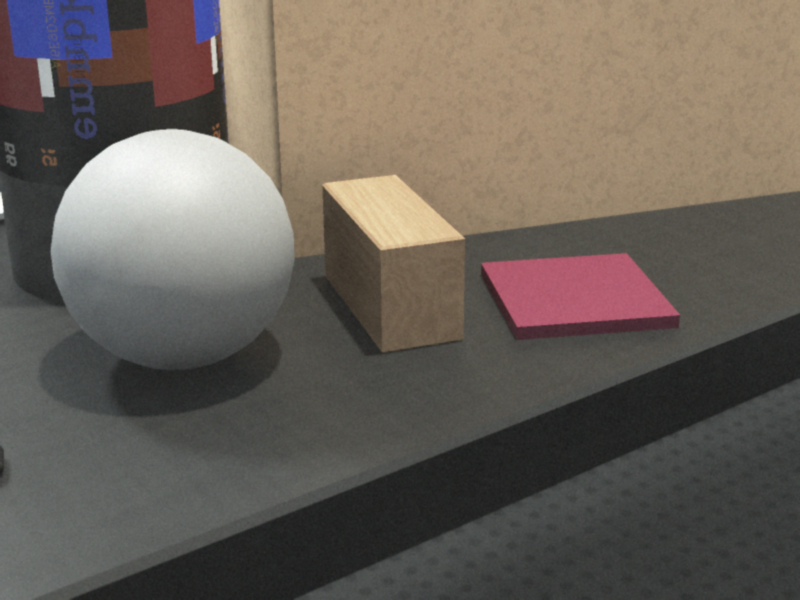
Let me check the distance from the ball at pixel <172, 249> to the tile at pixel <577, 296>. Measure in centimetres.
13.5

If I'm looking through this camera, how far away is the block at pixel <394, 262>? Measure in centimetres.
34.5

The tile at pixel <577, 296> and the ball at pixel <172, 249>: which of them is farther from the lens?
tile

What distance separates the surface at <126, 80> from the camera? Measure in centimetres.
36.1

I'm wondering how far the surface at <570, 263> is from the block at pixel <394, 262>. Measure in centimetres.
8.5

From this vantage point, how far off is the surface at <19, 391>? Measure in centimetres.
33.6

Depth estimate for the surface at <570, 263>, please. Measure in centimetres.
40.6

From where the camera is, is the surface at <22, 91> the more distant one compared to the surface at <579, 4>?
No.

